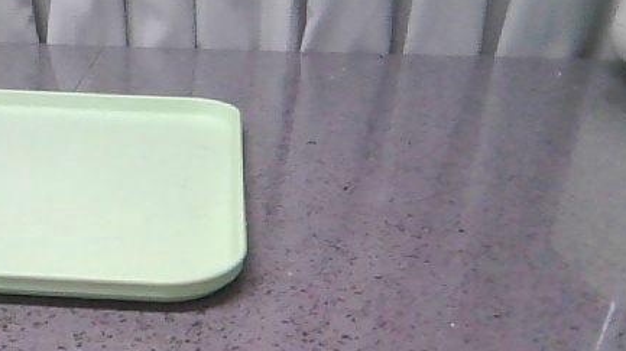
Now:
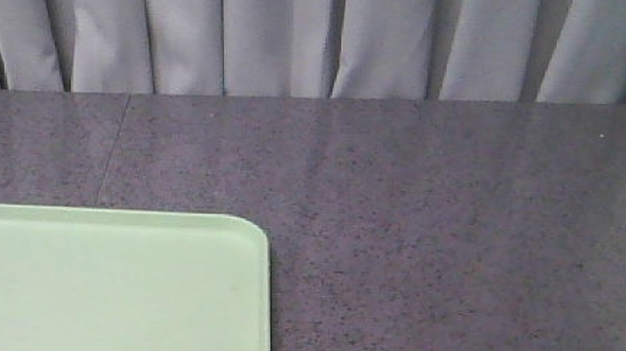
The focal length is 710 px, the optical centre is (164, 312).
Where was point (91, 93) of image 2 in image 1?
[66, 44]
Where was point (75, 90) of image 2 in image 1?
[50, 42]
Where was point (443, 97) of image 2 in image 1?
[406, 52]
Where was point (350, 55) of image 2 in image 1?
[317, 10]
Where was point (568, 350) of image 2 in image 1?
[543, 187]
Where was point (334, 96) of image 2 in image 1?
[303, 49]
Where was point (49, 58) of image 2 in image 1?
[26, 9]
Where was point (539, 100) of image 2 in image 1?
[498, 54]
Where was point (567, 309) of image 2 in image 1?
[539, 165]
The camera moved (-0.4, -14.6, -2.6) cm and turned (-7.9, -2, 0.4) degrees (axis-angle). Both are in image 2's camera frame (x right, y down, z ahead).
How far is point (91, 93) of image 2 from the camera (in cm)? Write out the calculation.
In image 1: (66, 44)
Lens distortion: small
Corrected for the turn = (66, 44) rotated by (7.9, 2, -0.4) degrees = (83, -73)
Parallax in y = -73 - 93 = -166 px
Pixels from centre = -73 - 312 = -385 px
Depth = (focal length × move down - pixels from centre × move ahead) / parallax = (710 × (-14.6) - (-385) × (-2.6)) / (-166) = (-10366 - 1001) / (-166) = -11367 / (-166) = 68.5 cm
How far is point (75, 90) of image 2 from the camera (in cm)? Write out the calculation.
In image 1: (50, 42)
Lens distortion: small
Corrected for the turn = (50, 42) rotated by (7.9, 2, -0.4) degrees = (66, -74)
Parallax in y = -74 - 90 = -164 px
Pixels from centre = -74 - 312 = -386 px
Depth = (focal length × move down - pixels from centre × move ahead) / parallax = (710 × (-14.6) - (-386) × (-2.6)) / (-164) = (-10366 - 1003.6) / (-164) = -11369.6 / (-164) = 69.3 cm
